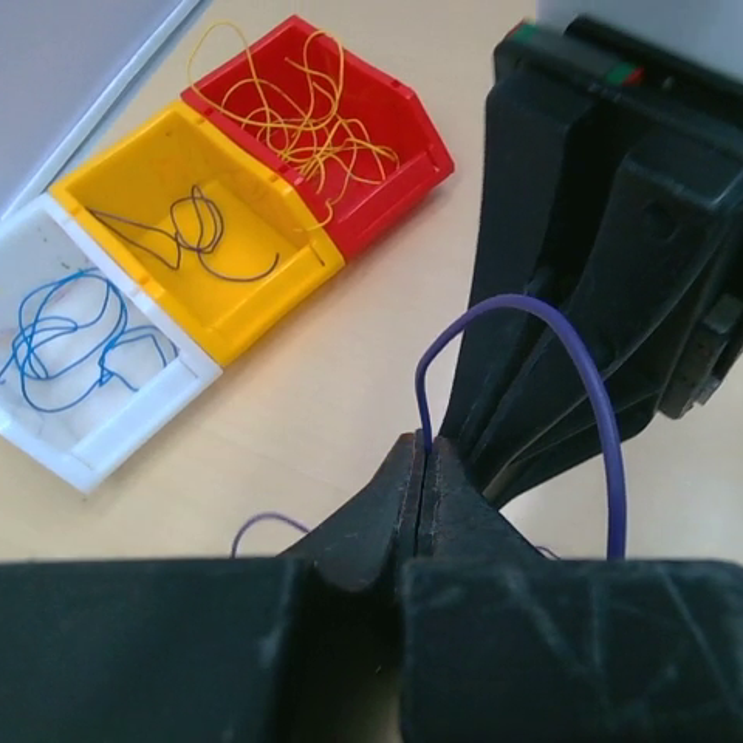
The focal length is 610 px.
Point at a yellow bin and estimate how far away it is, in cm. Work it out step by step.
Position in the image: (136, 184)
Edges: (124, 141), (287, 311)
Size in the image = sqrt((287 - 124)^2 + (311 - 141)^2) = 236 px
Actual size: about 18.1 cm
Depth = focal length * actual size / size in the image = 610 * 18.1 / 236 = 46.8 cm
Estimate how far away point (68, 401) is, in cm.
45.0
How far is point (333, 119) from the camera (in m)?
0.52
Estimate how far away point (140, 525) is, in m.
0.42
